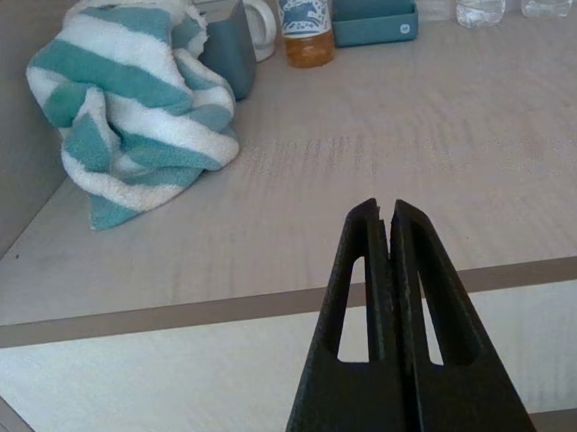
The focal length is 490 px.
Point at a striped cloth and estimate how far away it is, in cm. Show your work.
Pixel: (135, 102)
Endpoints: (59, 129), (205, 67)
Size in pixels = sqrt((205 - 59)^2 + (129 - 67)^2) = 159 px
Actual size: about 13.6 cm
Distance = focal length * actual size / size in pixels = 490 * 13.6 / 159 = 41.9 cm
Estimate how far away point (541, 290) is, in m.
0.295
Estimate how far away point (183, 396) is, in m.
0.347
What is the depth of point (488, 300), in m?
0.298
